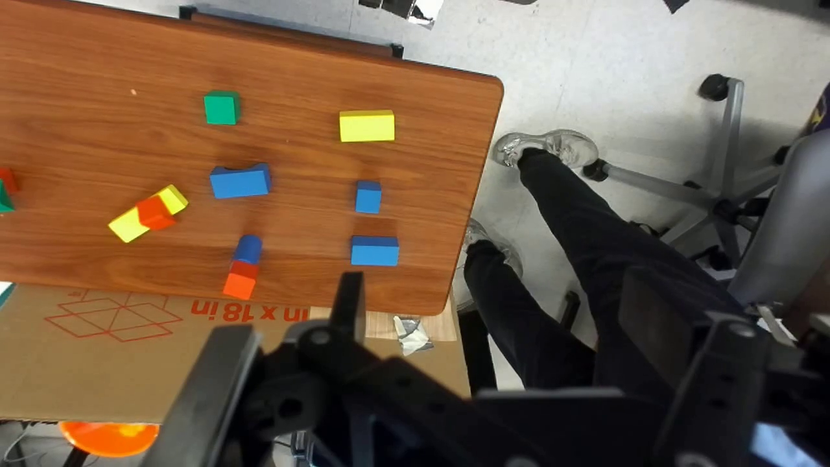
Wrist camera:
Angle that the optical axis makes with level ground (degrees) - 62°
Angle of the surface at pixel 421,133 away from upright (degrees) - 90°
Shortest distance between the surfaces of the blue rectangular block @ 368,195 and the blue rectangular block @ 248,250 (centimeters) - 12.6 centimetres
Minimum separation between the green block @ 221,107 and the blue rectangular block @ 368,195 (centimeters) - 14.8 centimetres
